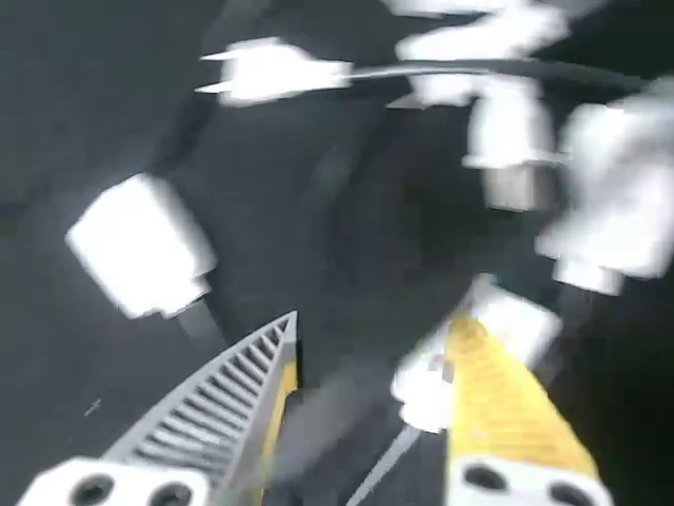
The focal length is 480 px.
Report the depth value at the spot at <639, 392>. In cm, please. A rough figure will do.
Approx. 16 cm.
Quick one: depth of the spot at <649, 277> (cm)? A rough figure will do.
Approx. 16 cm.
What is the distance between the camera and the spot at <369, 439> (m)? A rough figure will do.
Approx. 0.19 m.
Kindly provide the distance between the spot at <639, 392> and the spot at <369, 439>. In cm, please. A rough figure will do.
Approx. 10 cm.
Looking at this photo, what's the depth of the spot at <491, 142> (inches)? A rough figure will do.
Approx. 7 in.
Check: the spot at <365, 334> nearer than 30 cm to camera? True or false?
True.
